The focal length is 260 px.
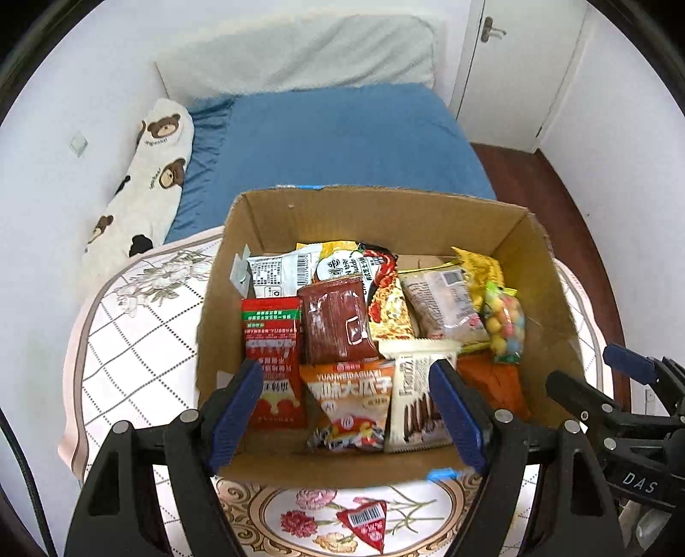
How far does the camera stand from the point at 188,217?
80.6 centimetres

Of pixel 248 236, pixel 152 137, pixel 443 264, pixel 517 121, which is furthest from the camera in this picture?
pixel 517 121

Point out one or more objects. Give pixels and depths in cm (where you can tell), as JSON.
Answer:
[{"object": "dark red-brown pack", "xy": [336, 319], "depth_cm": 24.3}, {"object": "blue sheet", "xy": [342, 136], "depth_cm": 91.5}, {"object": "bear-print pillow", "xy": [145, 193], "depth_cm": 76.4}, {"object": "small red packet", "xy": [363, 518]}, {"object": "white door", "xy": [513, 64]}, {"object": "cardboard box", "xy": [385, 209], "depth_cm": 26.8}]

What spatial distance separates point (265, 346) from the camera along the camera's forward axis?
25.0 cm

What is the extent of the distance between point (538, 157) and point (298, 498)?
2535mm

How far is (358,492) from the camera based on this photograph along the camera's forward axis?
227mm

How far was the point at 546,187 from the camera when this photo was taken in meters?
1.43

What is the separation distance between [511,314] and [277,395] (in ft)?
0.87

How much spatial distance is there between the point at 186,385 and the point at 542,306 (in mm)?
416

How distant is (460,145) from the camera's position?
0.90 metres

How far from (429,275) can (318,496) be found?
0.28 meters

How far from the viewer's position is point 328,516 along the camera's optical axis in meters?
0.22

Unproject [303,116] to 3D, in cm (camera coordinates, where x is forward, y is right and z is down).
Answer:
(97.5, -17.4, -76.5)

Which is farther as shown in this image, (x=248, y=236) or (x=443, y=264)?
(x=443, y=264)

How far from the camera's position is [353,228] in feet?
0.96

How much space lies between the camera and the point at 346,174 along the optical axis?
83.8 cm

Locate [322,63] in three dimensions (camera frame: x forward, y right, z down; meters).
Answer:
(0.974, -0.105, -1.155)

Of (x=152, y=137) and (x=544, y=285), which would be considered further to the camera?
(x=152, y=137)
